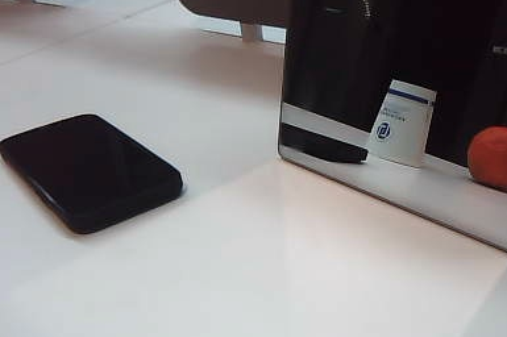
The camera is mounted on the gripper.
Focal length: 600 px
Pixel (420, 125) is 51 millimeters above the work surface.
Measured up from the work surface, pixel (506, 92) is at 81 millimeters.
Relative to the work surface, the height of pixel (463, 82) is 80 millimeters.
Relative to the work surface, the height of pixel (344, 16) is 101 millimeters.
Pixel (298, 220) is 0 millimeters above the work surface.
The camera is 211 millimeters above the work surface.
